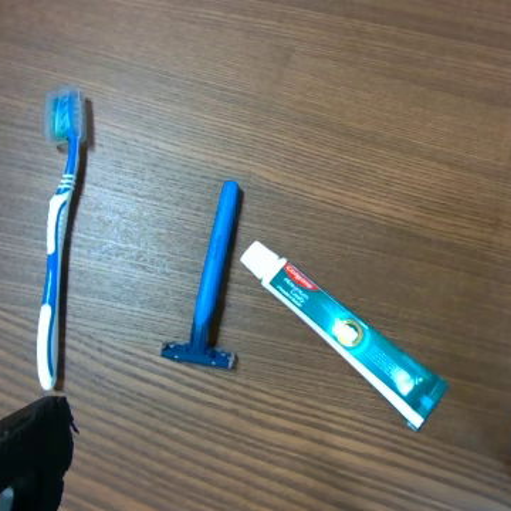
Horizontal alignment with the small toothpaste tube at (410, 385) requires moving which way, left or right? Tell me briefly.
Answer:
Looks like right.
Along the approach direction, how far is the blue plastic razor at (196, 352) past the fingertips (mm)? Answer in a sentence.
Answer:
That'd be 145 mm.
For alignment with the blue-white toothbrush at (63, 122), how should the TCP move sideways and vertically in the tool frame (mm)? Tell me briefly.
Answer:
147 mm left and 21 mm up.
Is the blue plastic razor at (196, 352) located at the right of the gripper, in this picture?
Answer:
Nope
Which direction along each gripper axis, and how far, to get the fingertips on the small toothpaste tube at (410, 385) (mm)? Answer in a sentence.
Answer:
It's 68 mm right, 114 mm down and 138 mm forward.
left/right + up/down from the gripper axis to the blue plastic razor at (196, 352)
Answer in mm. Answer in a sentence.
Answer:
The alignment correction needed for the blue plastic razor at (196, 352) in the gripper's own frame is 57 mm left and 95 mm down.
